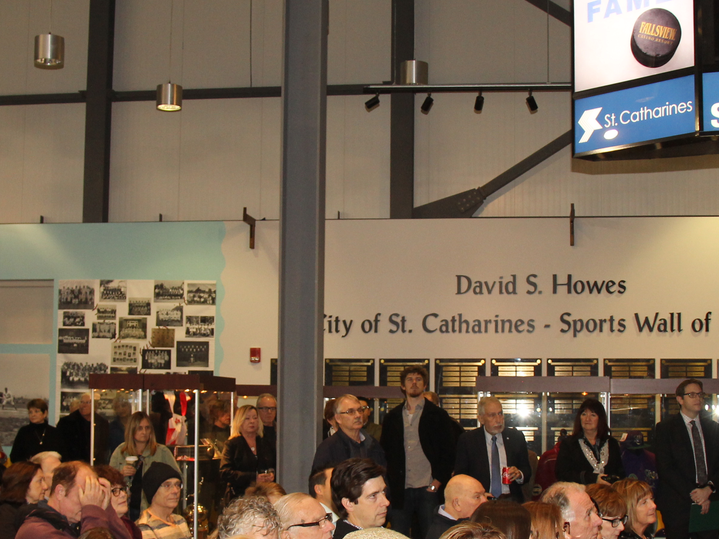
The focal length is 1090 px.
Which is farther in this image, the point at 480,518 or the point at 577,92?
the point at 577,92

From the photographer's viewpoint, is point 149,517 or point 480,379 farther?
point 480,379

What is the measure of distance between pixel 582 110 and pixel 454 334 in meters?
8.12

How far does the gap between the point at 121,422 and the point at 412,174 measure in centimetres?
571

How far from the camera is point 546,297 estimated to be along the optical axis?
14213 mm

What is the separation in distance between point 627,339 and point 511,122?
3.34m

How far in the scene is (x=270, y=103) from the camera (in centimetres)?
1538

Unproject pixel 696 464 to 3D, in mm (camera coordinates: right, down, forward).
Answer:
(2734, 1585, 8819)

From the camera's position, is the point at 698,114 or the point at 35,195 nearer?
the point at 698,114

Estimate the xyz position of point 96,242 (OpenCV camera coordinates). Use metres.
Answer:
(-3.61, -0.36, 15.03)

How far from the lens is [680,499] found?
29.0ft

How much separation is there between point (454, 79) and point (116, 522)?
10.3 m

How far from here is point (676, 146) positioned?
6035 mm

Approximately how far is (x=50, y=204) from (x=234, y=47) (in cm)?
343

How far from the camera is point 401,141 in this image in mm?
15030

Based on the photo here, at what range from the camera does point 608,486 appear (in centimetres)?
630

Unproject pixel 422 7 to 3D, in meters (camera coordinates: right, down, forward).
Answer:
(0.86, -3.58, 15.39)

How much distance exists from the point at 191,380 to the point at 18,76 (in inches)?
310

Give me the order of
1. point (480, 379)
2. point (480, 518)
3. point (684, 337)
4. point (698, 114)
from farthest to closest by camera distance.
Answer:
1. point (684, 337)
2. point (480, 379)
3. point (698, 114)
4. point (480, 518)

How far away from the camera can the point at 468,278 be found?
1434cm

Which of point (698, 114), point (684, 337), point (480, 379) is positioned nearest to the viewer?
point (698, 114)

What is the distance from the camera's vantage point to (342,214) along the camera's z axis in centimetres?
1497

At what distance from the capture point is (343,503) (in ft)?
18.7
